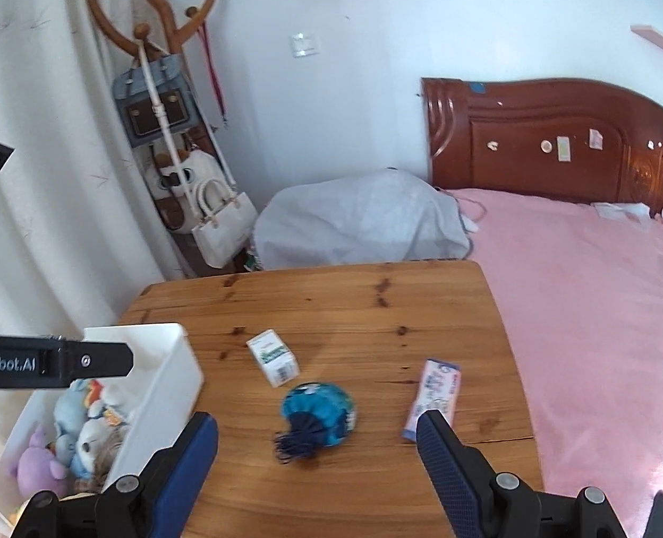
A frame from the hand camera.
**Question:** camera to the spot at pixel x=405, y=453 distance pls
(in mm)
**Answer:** 263

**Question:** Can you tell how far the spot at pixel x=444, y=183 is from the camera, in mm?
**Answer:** 974

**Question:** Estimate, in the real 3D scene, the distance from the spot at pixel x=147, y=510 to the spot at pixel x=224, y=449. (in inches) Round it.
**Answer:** 11

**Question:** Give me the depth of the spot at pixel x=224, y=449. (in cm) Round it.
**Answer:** 29

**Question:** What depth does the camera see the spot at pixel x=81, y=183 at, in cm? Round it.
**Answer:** 49

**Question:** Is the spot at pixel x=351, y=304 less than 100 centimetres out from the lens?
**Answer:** Yep

